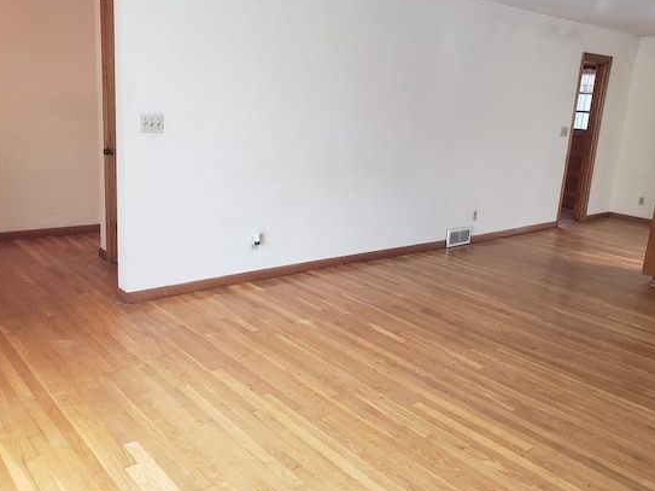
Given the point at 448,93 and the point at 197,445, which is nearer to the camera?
the point at 197,445

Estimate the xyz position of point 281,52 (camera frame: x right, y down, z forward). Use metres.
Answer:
(-0.34, -1.44, 4.19)

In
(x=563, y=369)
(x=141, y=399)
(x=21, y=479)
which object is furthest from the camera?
(x=563, y=369)

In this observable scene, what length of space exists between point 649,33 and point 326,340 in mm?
6592

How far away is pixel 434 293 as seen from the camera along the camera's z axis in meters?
4.46

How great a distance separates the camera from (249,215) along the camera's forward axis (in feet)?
14.1

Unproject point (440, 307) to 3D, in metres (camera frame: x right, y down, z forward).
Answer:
(0.84, 0.45, 4.18)

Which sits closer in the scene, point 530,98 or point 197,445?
point 197,445

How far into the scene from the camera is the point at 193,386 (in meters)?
2.81

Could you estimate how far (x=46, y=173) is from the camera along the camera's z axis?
17.5 ft

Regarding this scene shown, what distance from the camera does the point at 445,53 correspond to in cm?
535

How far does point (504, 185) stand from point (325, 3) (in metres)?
3.14

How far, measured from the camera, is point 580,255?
6.01m

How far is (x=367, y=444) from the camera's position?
244cm

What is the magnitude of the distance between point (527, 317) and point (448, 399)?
1493 millimetres

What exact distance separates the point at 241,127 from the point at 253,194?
517mm

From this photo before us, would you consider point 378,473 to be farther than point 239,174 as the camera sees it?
No

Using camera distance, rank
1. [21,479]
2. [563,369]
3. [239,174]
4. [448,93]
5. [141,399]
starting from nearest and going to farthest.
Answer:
1. [21,479]
2. [141,399]
3. [563,369]
4. [239,174]
5. [448,93]

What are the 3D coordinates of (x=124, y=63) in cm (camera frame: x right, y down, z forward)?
(-126, -113, 346)

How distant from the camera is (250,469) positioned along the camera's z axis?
2221 mm

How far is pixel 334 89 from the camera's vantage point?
15.1 ft

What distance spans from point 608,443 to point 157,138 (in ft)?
10.1

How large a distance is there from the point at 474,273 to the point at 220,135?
2568mm
